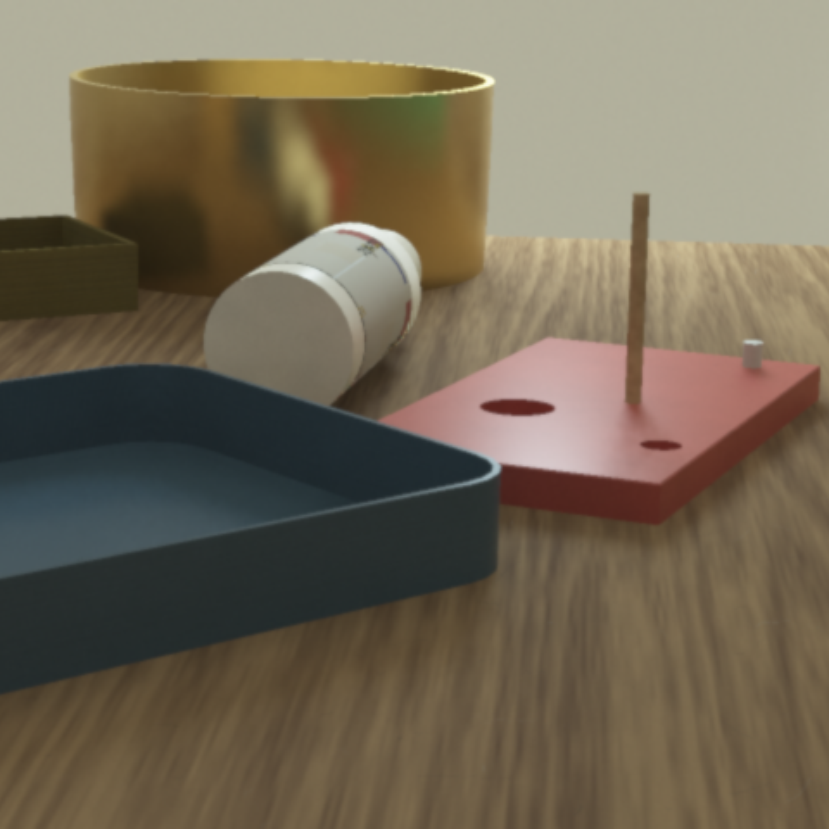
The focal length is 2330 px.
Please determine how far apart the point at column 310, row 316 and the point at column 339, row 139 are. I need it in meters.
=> about 0.214 meters
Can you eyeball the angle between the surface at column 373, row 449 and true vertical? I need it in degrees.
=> about 0°
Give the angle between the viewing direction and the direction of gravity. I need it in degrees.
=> about 77°
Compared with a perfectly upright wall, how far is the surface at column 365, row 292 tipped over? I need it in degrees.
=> about 32°
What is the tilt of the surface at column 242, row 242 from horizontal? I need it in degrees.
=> about 88°
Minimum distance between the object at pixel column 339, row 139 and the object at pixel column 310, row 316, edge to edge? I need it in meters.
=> about 0.064 meters
